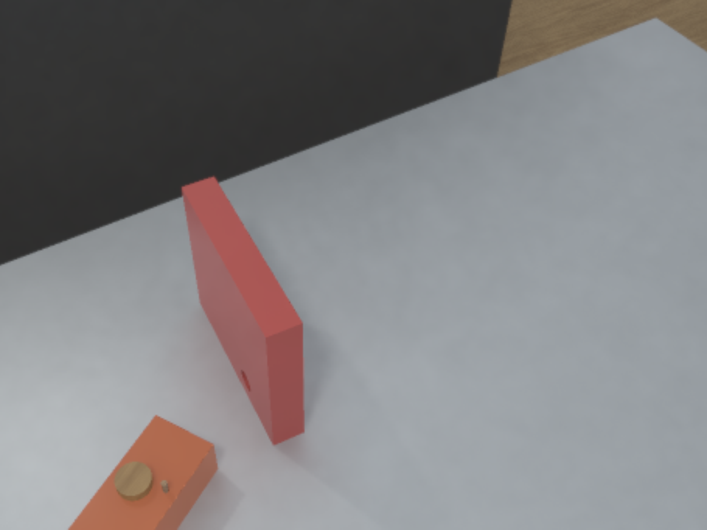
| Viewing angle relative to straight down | 41° |
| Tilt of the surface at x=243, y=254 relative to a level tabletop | 0° |
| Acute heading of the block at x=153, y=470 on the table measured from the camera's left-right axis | 63° |
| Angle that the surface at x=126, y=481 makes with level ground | 0° |
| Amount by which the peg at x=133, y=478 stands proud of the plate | 0.3 inches |
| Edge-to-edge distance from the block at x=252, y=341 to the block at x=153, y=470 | 1.9 inches |
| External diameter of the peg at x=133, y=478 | 1.1 inches |
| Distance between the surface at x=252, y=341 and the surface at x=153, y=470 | 5.0 inches |
